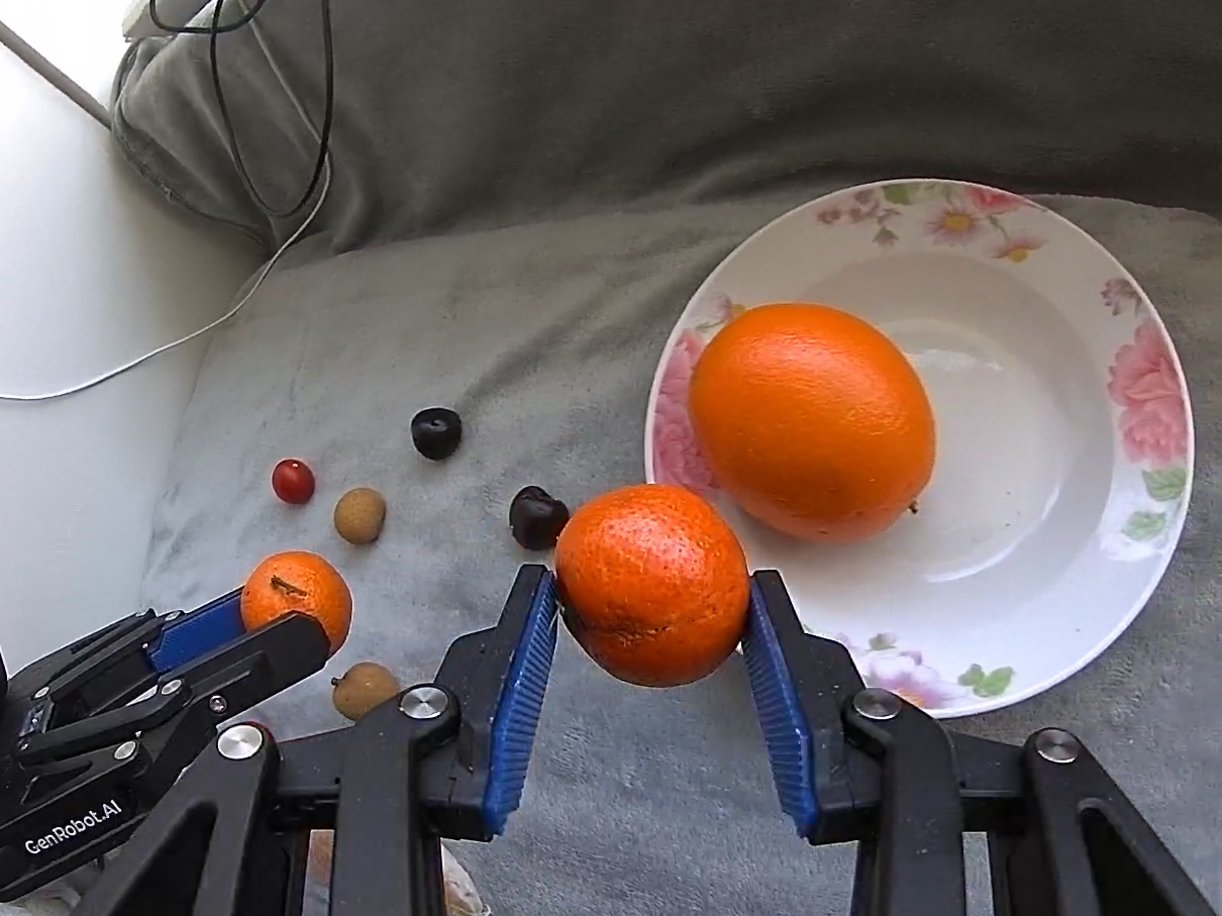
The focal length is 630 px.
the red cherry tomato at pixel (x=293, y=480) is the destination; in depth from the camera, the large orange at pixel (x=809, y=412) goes farther
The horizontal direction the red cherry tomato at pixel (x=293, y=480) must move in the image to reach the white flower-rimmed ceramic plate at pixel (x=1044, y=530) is right.
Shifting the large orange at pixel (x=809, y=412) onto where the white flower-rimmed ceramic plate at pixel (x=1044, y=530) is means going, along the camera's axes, 8.4cm right, 3.6cm down and 0.8cm forward.
